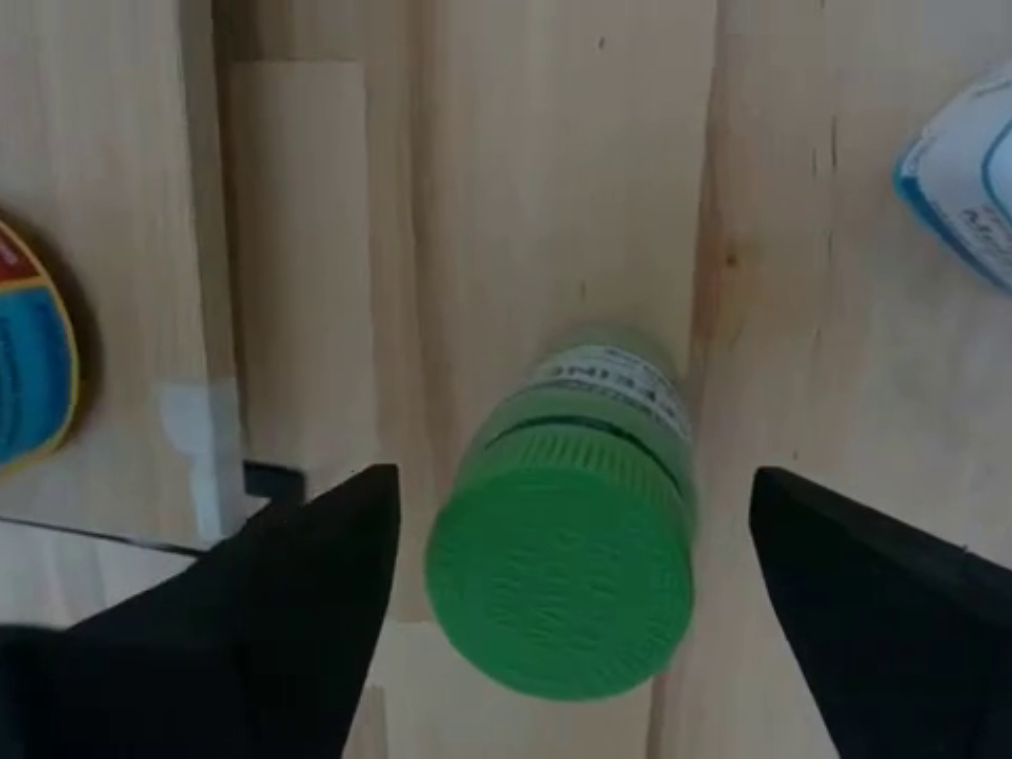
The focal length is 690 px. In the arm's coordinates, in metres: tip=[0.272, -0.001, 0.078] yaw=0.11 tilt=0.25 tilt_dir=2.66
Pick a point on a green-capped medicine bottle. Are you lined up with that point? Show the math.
Green-capped medicine bottle: pixel (561, 559)
Where the gripper would land: (591, 504)
Error right in the image ≈ -0.004 m
Error up in the image ≈ -0.009 m
Image right, in the arm's axes = (cos(yaw), sin(yaw)) = (cos(0.11), sin(0.11)) = (0.994, 0.110)
Image up, in the arm's axes = (-sin(yaw), cos(yaw)) = (-0.110, 0.994)
Move = error right · image right + error up · image up = -0.004 · (0.994, 0.110) + (-0.009) · (-0.110, 0.994) = (-0.003, -0.009) m
Goal = tip + move = (0.272, -0.001) + (-0.003, -0.009) = (0.269, -0.010) m
Length of the move = √((-0.003)² + (-0.009)²) = 0.009 m
Lined up (within 0.02 m)? 0.009 < 0.02, so yes
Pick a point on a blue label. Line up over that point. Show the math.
Blue label: pixel (975, 207)
Where the gripper would land: (591, 504)
Error right in the image ≈ 0.068 m
Error up in the image ≈ 0.047 m
Image right, in the arm's axes = (cos(yaw), sin(yaw)) = (cos(0.11), sin(0.11)) = (0.994, 0.110)
Image up, in the arm's axes = (-sin(yaw), cos(yaw)) = (-0.110, 0.994)
Move = error right · image right + error up · image up = 0.068 · (0.994, 0.110) + 0.047 · (-0.110, 0.994) = (0.062, 0.054) m
Goal = tip + move = (0.272, -0.001) + (0.062, 0.054) = (0.334, 0.053) m
Length of the move = √(0.062² + 0.054²) = 0.082 m
Lined up already (within 0.02 m)? 0.082 ≥ 0.02, so no
